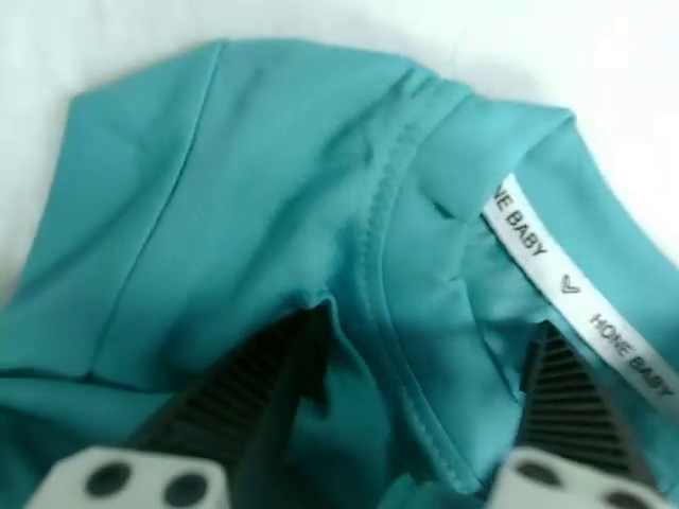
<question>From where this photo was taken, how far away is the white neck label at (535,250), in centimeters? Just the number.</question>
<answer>11.0</answer>
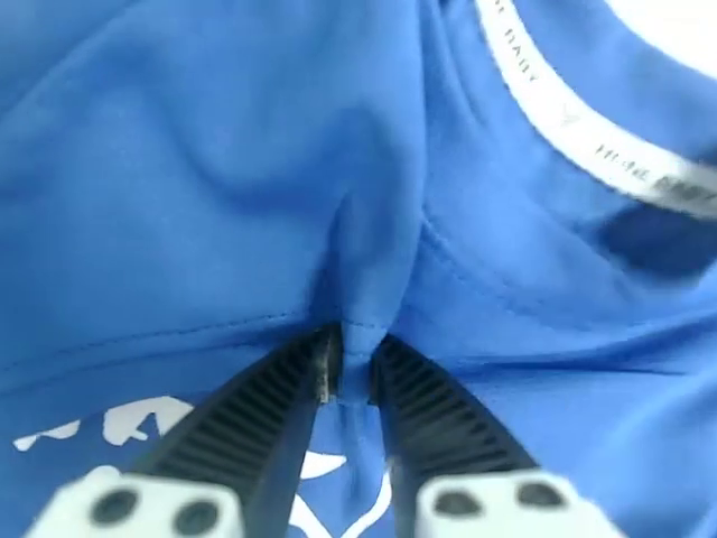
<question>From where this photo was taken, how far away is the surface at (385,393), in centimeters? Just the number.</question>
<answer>10.7</answer>
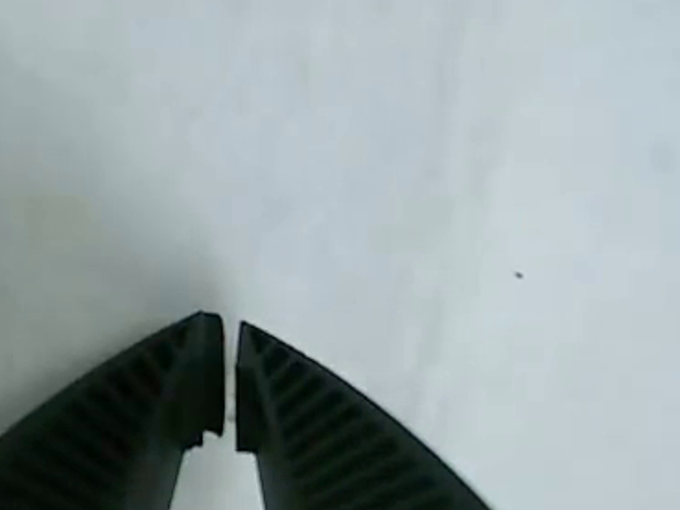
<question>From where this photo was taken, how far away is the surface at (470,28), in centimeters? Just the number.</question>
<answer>13.2</answer>
